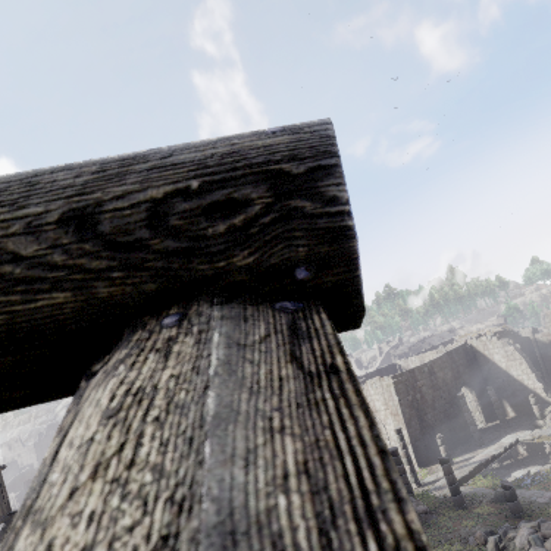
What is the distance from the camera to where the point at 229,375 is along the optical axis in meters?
0.56

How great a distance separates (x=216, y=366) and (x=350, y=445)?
19 centimetres

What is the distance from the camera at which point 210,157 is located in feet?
2.76

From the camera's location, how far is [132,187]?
32.1 inches

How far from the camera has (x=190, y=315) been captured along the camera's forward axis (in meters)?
0.73

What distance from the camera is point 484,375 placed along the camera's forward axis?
39.2 m

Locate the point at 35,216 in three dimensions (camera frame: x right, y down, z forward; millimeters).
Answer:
(-370, -94, 811)

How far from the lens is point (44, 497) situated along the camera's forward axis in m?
0.52

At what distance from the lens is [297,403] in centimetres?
52

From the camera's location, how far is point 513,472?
26.7 m

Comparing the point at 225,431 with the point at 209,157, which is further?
the point at 209,157

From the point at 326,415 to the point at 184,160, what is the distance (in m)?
0.53

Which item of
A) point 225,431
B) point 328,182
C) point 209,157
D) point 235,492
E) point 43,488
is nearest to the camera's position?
point 235,492

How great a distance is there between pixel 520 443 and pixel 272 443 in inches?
1438

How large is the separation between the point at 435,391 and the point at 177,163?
3944cm

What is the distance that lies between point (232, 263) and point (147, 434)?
0.32m

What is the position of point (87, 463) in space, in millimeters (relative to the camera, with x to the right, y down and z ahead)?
(-180, 185, 503)

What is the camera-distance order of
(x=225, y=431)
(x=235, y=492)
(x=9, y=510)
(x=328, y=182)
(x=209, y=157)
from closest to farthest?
(x=235, y=492)
(x=225, y=431)
(x=328, y=182)
(x=209, y=157)
(x=9, y=510)

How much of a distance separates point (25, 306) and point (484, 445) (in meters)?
38.0

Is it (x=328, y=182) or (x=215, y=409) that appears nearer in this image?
(x=215, y=409)

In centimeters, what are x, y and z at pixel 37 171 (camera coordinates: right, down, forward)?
(-42, -19, 91)

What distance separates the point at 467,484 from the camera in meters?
27.4

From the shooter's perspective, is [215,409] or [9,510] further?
[9,510]
